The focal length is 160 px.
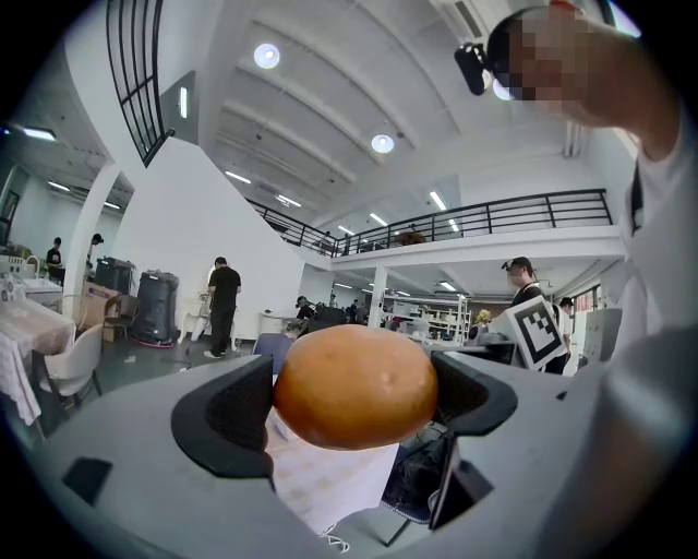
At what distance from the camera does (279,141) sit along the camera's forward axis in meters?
3.983

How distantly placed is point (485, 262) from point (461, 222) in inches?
40.80

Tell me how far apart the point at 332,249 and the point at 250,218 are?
10.577 feet

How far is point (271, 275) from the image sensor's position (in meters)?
3.072

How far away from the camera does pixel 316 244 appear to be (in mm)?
5500

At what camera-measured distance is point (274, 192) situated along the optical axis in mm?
6173

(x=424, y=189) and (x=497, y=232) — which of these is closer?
(x=497, y=232)

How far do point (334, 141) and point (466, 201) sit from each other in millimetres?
4060

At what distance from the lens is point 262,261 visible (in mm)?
2945

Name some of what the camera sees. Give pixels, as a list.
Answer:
- bun (354, 385)

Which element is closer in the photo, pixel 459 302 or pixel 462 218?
pixel 459 302

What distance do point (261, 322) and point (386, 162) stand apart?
5777 mm

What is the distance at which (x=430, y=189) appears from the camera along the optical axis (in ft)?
15.546

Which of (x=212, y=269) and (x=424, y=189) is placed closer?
(x=212, y=269)

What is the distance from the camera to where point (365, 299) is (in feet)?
22.980

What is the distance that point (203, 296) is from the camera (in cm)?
213.3

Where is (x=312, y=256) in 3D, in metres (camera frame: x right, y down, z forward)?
(-1.281, -0.711, 5.234)

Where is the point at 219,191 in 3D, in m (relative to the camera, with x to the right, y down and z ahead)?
(-2.385, -1.560, 2.302)
